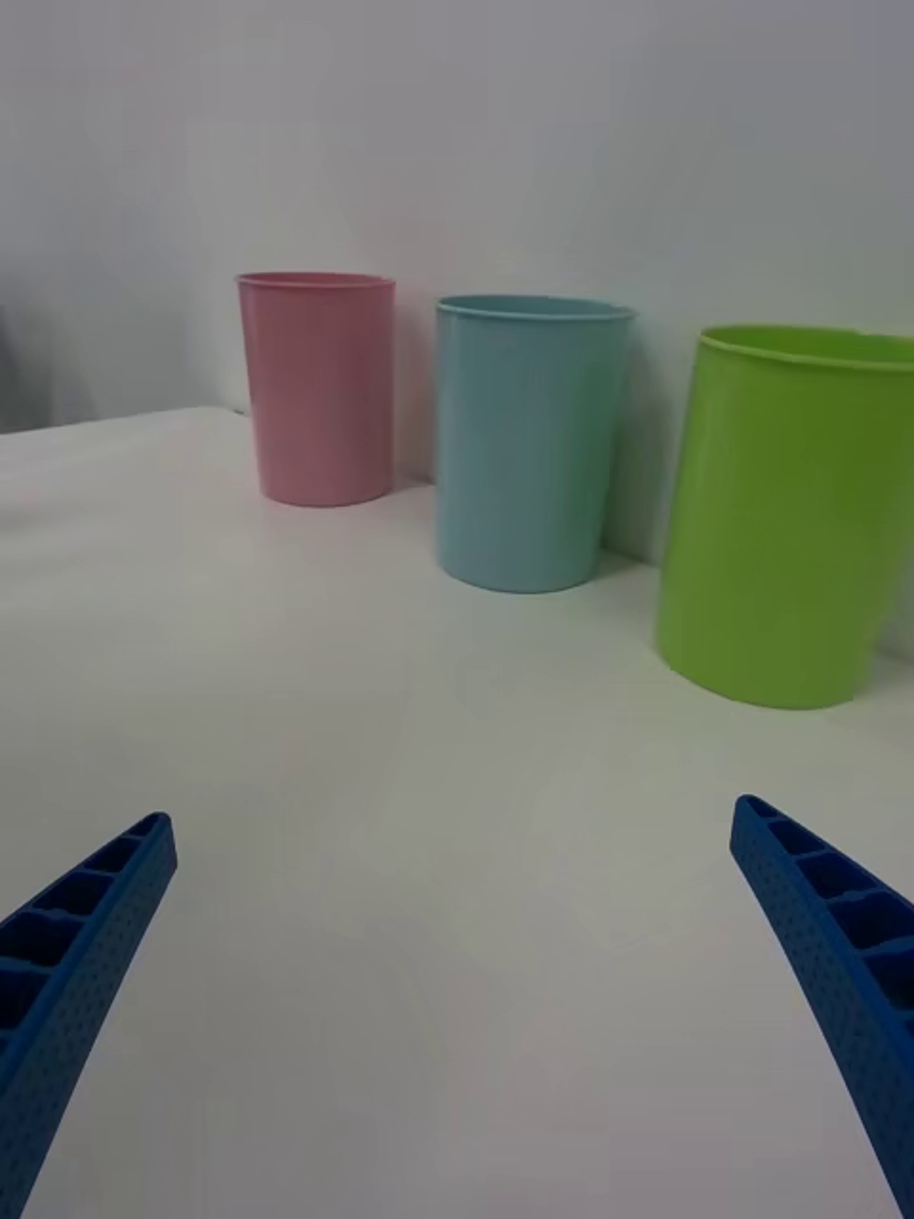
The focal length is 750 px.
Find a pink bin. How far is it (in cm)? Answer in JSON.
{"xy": [318, 370], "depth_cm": 73.3}
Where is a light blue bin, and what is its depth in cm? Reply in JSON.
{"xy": [528, 416], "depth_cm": 56.5}
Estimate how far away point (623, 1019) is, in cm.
29.7
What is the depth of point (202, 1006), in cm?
29.6
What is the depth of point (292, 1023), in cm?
29.1
